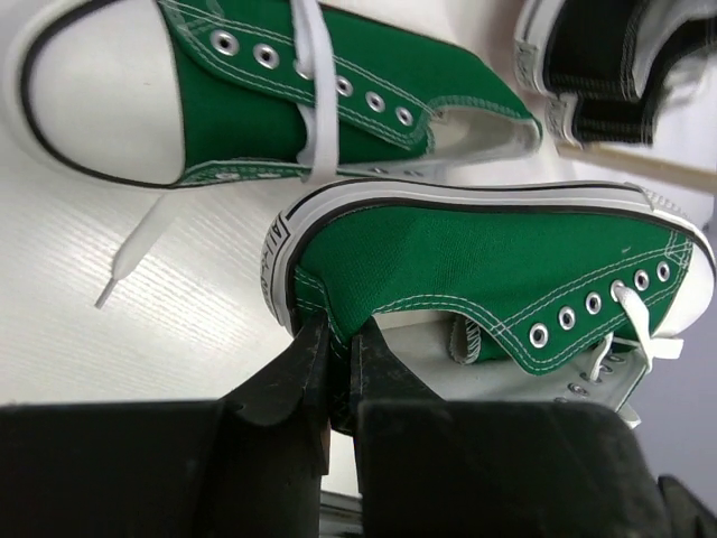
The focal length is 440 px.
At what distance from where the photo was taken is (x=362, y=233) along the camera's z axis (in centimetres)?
15.0

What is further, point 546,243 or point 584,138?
point 584,138

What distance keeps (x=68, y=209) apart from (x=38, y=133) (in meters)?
0.06

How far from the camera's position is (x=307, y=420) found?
0.238 ft

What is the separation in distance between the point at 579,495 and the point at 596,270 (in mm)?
190

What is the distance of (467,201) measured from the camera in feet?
0.56

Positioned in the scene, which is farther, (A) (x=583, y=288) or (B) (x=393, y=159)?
(B) (x=393, y=159)

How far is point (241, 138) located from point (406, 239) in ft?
0.27

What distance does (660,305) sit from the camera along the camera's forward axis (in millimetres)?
216

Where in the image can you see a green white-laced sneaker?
[482, 258]

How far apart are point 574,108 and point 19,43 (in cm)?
30.9

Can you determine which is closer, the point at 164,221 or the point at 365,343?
the point at 365,343

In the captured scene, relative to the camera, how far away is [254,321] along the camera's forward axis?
291mm

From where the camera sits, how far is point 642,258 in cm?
20.8

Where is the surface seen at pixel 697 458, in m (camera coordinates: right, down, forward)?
(0.526, 0.288, 0.680)

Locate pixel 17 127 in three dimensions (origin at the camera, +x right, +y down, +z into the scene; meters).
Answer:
(-0.115, -0.050, 0.145)

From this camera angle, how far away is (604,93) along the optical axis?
252mm

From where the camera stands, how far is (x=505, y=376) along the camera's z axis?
0.597 ft
